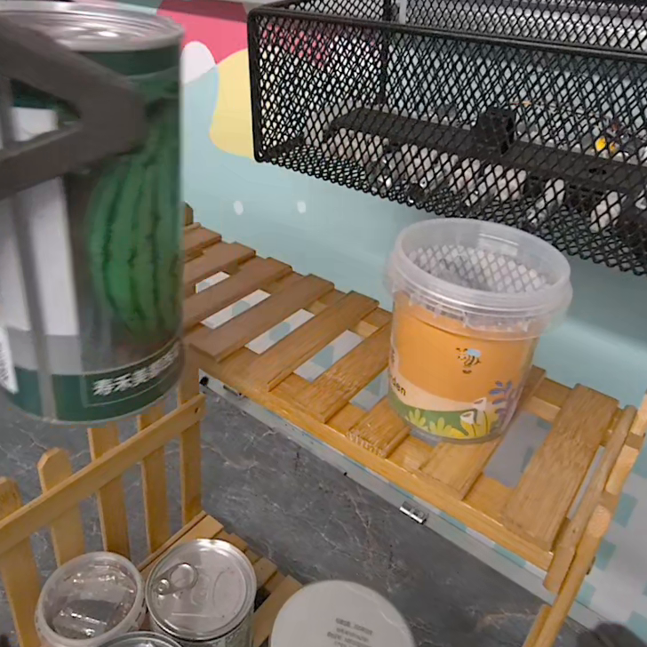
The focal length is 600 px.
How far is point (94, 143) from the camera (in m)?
0.165
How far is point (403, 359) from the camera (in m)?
0.240
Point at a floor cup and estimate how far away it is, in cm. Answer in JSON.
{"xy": [480, 284], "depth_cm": 22.6}
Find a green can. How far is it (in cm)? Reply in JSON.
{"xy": [77, 248], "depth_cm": 18.3}
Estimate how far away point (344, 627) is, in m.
0.357
